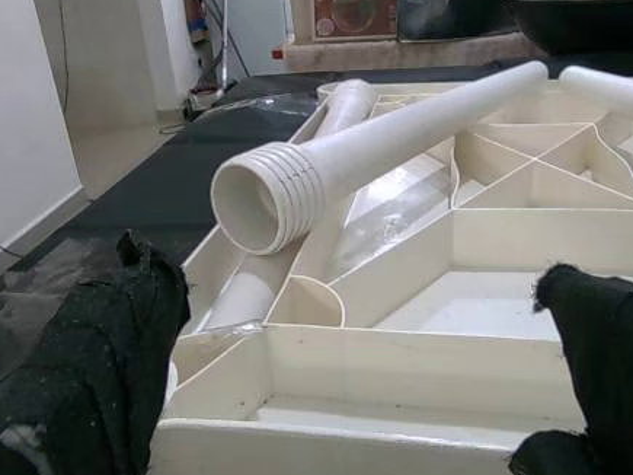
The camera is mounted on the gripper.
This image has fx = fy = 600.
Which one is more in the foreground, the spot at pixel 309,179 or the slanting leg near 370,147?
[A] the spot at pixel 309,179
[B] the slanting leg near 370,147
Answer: [A] the spot at pixel 309,179
